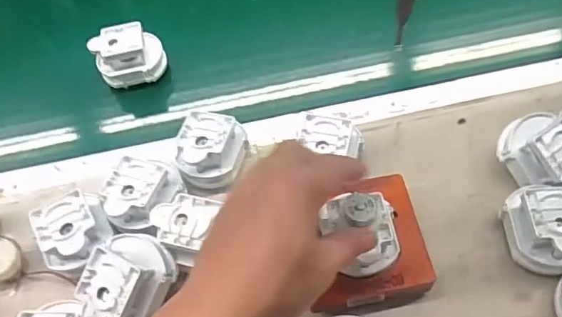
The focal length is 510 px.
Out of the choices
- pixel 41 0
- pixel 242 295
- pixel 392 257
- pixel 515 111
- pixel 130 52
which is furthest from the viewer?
pixel 41 0

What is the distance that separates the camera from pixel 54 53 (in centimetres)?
86.1

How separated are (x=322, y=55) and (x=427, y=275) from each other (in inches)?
11.85

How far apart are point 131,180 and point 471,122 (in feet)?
1.048

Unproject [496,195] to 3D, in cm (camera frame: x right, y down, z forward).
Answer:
(19.2, 3.3, 44.4)

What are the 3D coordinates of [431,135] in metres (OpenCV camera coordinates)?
(0.146, -0.022, 0.484)

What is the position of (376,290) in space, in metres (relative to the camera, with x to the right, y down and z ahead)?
(0.074, 0.102, 0.386)

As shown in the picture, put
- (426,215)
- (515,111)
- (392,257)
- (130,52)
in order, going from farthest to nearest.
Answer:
(130,52)
(515,111)
(426,215)
(392,257)

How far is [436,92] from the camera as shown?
520mm

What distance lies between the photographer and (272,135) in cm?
50.4

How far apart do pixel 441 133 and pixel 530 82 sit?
113mm

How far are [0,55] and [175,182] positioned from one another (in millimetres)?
580

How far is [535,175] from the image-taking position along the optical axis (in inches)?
16.50

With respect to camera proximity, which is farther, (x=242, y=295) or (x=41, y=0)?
(x=41, y=0)

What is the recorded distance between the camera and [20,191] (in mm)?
499

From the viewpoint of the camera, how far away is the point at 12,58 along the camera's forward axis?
86.3 centimetres

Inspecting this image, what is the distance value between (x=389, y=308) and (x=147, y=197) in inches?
8.46

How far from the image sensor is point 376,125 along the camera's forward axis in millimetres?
495

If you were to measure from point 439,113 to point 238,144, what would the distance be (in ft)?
0.659

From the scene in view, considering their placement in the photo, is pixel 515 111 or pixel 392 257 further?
pixel 515 111

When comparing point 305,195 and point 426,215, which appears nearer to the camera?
point 305,195

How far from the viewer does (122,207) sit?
0.416 metres

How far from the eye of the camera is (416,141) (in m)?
0.482
